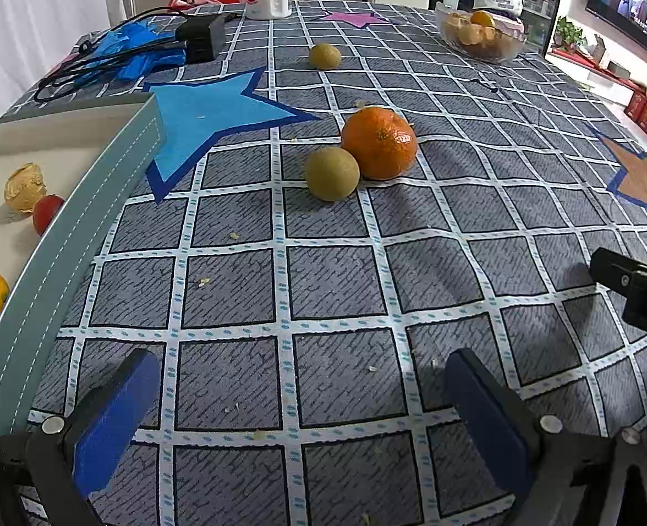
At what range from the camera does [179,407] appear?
100 mm

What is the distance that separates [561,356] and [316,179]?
13.6 centimetres

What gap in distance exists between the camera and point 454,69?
0.287 meters

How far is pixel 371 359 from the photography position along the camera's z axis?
115 mm

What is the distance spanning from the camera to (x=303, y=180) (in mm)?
169

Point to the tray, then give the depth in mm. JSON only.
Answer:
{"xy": [90, 233], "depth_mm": 128}

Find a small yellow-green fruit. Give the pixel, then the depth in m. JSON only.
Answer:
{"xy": [332, 173], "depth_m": 0.146}

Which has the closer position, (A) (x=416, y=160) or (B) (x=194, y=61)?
(A) (x=416, y=160)

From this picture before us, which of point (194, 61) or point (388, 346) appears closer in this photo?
point (388, 346)

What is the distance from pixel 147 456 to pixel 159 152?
0.170m

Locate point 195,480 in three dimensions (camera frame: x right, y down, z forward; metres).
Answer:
(-0.039, 0.070, 0.086)

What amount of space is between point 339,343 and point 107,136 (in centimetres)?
19.7

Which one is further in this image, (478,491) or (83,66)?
(83,66)

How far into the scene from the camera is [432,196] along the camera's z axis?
0.553 feet

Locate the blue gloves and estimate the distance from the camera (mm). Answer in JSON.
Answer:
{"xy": [137, 67], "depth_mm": 246}

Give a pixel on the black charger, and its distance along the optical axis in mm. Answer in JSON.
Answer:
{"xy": [200, 37], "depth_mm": 253}

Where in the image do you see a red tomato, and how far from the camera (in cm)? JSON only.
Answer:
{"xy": [47, 214], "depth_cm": 12.1}

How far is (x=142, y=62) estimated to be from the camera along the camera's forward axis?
24.7 cm

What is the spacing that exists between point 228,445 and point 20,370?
0.085m

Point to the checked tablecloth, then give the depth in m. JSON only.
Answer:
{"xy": [341, 297], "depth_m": 0.130}

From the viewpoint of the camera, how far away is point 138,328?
0.116 metres

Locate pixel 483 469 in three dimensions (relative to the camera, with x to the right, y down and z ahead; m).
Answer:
(0.056, 0.070, 0.091)

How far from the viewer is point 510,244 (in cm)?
15.1
